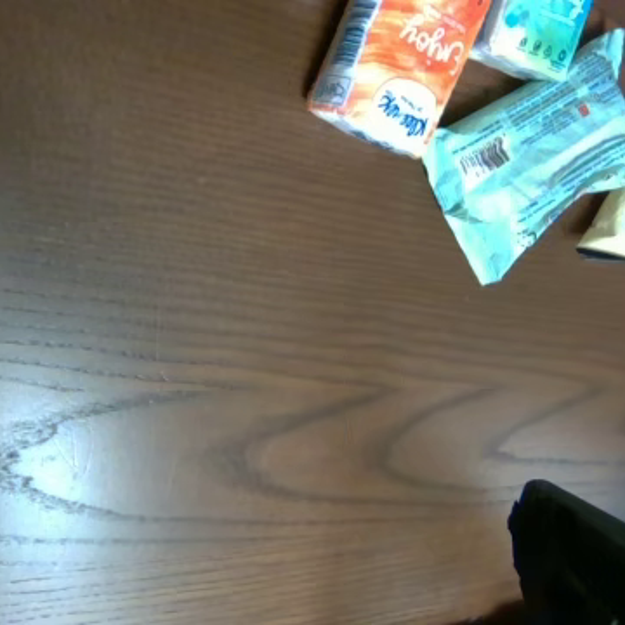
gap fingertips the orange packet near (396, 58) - 0.193 m
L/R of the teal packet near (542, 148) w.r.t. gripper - Right
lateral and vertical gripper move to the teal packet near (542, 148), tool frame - Right by 0.145 m, then up by 0.026 m
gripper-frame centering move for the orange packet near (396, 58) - Right by 0.063 m, then up by 0.066 m
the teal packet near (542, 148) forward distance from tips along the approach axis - 0.202 m
